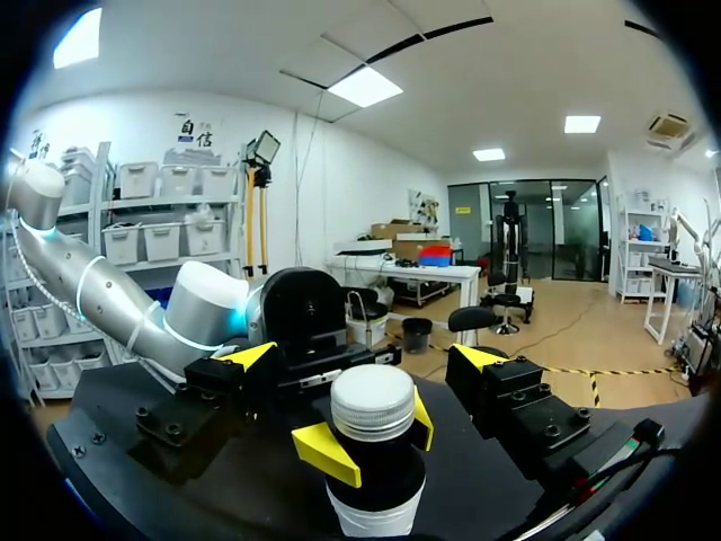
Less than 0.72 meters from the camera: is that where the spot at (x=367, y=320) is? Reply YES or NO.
NO
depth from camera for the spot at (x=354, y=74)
1.6 meters
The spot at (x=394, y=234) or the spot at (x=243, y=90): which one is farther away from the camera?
The spot at (x=394, y=234)
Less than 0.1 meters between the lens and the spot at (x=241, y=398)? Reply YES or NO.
YES
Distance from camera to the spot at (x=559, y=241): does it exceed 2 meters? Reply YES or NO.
YES
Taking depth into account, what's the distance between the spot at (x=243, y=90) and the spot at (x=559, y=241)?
5.6 meters
